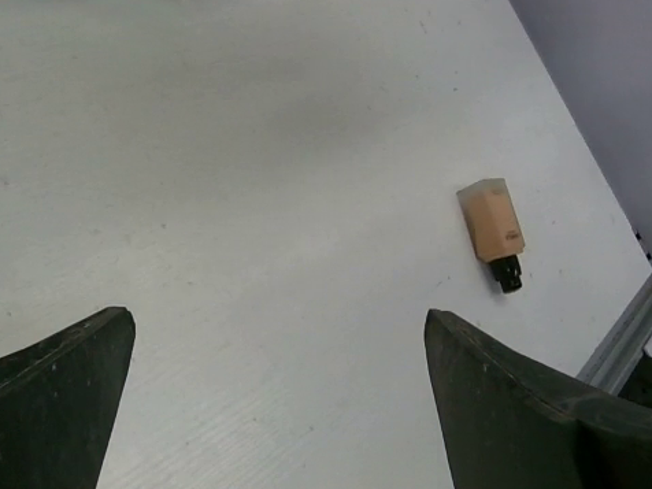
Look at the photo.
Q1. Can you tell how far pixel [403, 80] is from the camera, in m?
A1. Somewhere near 0.502 m.

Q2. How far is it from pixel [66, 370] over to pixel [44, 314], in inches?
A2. Around 7.4 in, point to point.

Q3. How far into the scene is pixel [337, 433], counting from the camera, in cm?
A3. Roughly 35.2 cm from the viewpoint.

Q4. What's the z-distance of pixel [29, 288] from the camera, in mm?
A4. 269 mm from the camera.

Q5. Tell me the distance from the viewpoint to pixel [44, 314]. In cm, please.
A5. Pixel [44, 314] sits about 27.0 cm away.

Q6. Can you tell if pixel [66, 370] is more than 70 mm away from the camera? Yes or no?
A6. yes

